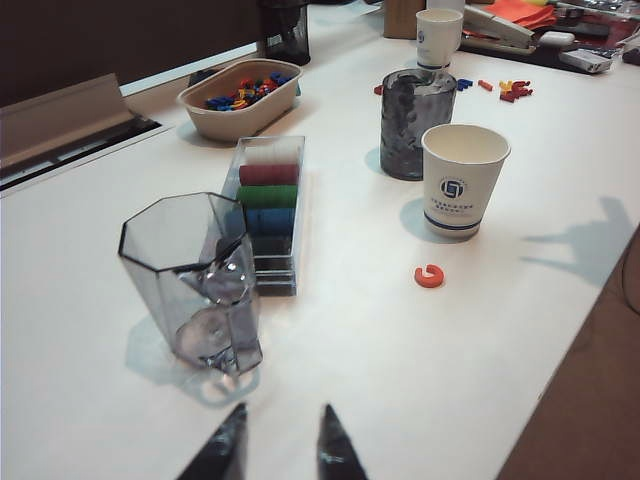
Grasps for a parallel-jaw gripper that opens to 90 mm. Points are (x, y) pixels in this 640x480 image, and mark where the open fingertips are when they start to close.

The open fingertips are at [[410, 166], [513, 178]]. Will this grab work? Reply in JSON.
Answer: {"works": true}

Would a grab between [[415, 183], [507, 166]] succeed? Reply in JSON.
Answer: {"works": true}

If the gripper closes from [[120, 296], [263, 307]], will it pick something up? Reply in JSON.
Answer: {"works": true}

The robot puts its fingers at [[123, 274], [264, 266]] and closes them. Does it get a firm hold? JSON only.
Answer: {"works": true}

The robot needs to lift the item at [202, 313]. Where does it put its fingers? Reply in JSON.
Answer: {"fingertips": [[122, 289], [263, 248]]}

